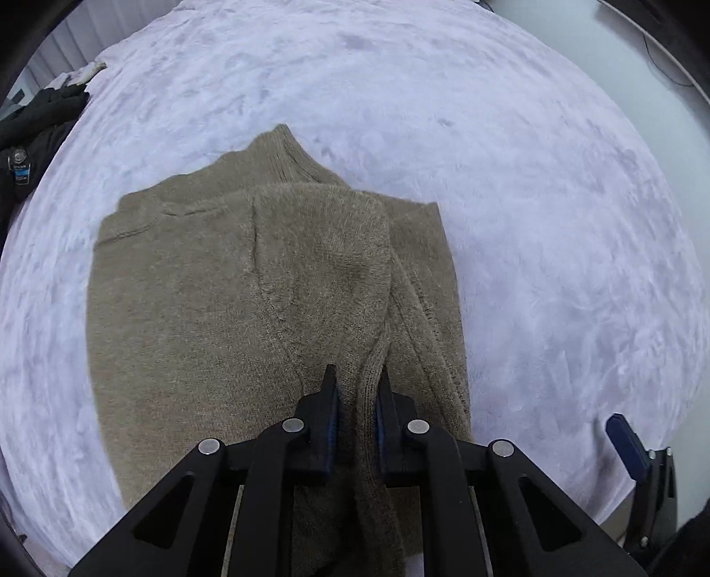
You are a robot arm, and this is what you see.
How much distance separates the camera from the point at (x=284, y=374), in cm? I'd say 11.9 cm.
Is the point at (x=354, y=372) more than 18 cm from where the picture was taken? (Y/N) N
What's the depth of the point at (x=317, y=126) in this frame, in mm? Somewhere near 191 mm.
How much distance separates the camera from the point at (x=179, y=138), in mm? The point at (x=179, y=138) sits about 194 mm away.
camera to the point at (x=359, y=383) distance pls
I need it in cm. Depth: 11.3 cm.
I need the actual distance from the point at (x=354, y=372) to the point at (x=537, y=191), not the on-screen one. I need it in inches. My estimate is 8.1 in.
